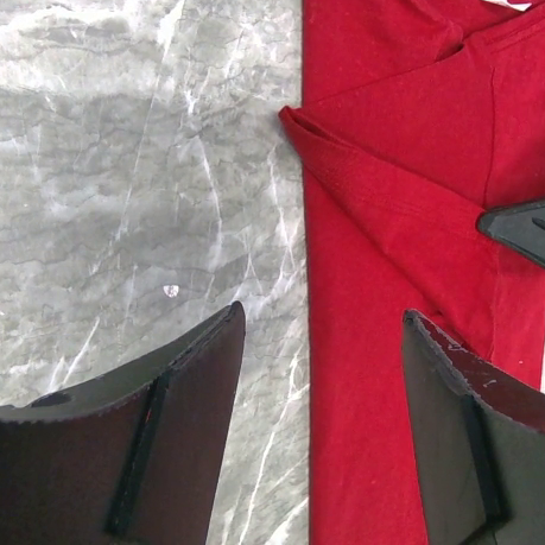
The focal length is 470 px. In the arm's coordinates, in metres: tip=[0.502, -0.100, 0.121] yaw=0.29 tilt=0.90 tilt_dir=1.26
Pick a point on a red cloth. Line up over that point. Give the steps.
Red cloth: at (438, 112)
Going straight down, the gripper lands at: (209, 268)
Error right in the picture ≈ 0.141 m
Error up in the picture ≈ 0.085 m
Picture right, in the arm's axes = (cos(yaw), sin(yaw)) = (cos(0.29), sin(0.29)) = (0.958, 0.286)
Picture up, in the arm's axes = (-sin(yaw), cos(yaw)) = (-0.286, 0.958)
Move = error right × picture right + error up × picture up = 0.141 × (0.958, 0.286) + 0.085 × (-0.286, 0.958) = (0.111, 0.122) m
New position = tip + move = (0.502, -0.100) + (0.111, 0.122) = (0.613, 0.022) m
Distance to move = √(0.111² + 0.122²) = 0.165 m
Already lined up (within 0.02 m)? 0.165 ≥ 0.02, so no
